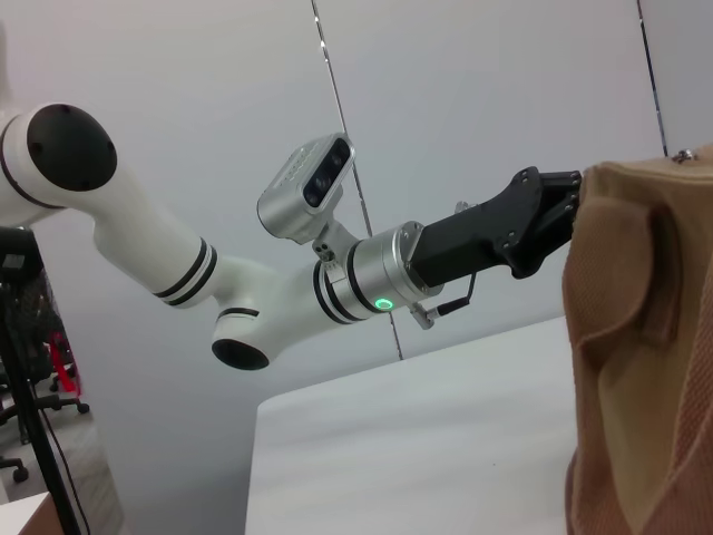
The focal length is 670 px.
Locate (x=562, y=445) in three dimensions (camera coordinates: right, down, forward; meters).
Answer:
(0.154, 0.137, 0.530)

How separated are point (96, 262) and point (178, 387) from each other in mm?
183

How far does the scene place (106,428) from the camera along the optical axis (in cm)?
84.6

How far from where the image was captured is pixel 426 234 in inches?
20.88

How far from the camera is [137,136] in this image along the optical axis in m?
0.810

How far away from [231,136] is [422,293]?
39.6 cm

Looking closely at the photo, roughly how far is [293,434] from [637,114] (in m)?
0.591

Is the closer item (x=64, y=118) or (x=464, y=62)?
(x=64, y=118)

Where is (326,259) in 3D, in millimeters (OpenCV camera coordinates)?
(-31, -8, 560)

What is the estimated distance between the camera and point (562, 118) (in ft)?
2.839

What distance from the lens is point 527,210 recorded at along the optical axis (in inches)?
18.29

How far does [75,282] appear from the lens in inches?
32.41

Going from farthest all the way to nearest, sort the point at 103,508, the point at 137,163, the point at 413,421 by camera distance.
1. the point at 103,508
2. the point at 137,163
3. the point at 413,421

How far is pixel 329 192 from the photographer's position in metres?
0.520

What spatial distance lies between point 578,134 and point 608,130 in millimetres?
40

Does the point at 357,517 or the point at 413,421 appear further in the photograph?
the point at 413,421

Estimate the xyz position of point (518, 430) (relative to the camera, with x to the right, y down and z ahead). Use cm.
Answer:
(13.1, 13.7, 57.5)

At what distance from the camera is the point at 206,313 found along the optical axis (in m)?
0.842

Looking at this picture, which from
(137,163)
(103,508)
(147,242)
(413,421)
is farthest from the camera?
(103,508)

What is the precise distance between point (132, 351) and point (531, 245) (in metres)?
0.560

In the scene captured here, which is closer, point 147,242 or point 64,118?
point 64,118

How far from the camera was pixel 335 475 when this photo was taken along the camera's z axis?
0.576 metres

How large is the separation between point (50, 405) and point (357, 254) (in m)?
4.032
